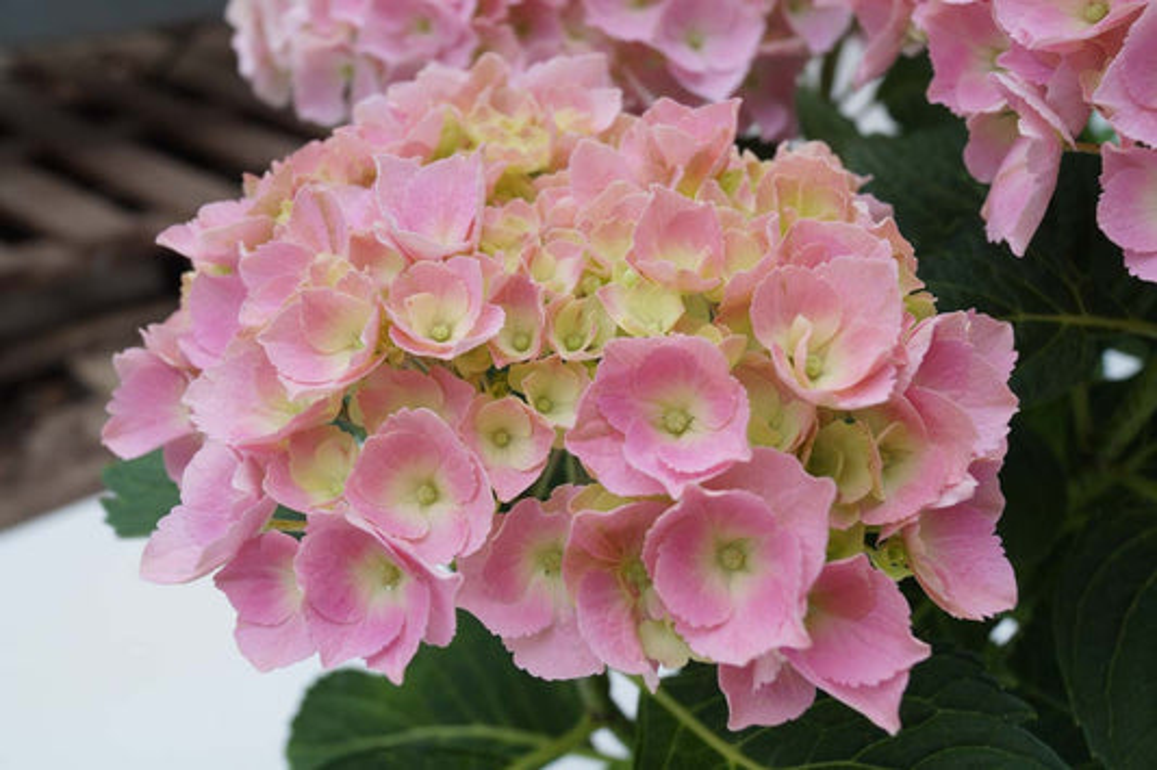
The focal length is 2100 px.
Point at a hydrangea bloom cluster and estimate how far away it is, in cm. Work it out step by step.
Location: (587, 361)
Endpoints: (144, 335), (997, 465)
Span in pixels = sqrt((997 - 144)^2 + (465 - 335)^2) = 863 px
Physical span ≈ 17.0 cm
Depth = focal length * physical span / span in pixels = 2100 * 17.0 / 863 = 41.4 cm
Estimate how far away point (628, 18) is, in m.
0.558
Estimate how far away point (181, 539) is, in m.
0.423
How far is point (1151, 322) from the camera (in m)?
0.513
